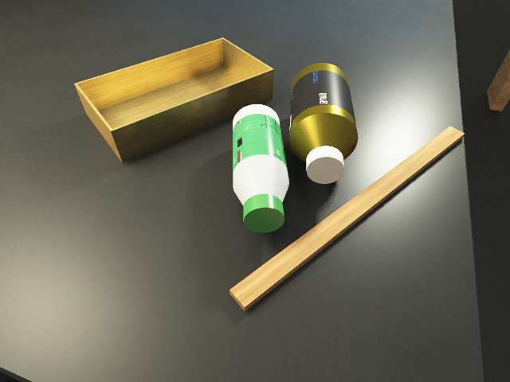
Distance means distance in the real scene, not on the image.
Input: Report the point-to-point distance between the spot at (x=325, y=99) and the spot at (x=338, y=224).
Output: 0.108 m
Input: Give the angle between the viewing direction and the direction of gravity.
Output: 43 deg
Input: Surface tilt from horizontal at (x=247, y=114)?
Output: 22 deg
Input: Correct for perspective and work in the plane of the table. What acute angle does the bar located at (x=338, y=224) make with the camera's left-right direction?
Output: 40 deg
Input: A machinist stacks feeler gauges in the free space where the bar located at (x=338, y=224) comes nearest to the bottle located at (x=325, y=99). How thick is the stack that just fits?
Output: 0.020 m
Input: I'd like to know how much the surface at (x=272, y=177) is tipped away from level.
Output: 34 deg
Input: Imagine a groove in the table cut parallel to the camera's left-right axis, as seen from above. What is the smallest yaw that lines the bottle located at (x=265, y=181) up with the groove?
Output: 87 deg
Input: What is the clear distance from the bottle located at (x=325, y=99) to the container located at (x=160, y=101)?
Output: 0.031 m
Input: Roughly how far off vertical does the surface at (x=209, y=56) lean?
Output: 0 deg
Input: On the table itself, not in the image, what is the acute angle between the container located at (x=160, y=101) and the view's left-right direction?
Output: 37 deg
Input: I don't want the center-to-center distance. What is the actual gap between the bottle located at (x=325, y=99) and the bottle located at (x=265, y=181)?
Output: 0.006 m
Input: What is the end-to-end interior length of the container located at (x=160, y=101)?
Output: 0.178 m
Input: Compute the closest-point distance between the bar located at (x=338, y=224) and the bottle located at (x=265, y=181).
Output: 0.015 m
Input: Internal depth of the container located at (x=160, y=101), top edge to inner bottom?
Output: 0.035 m
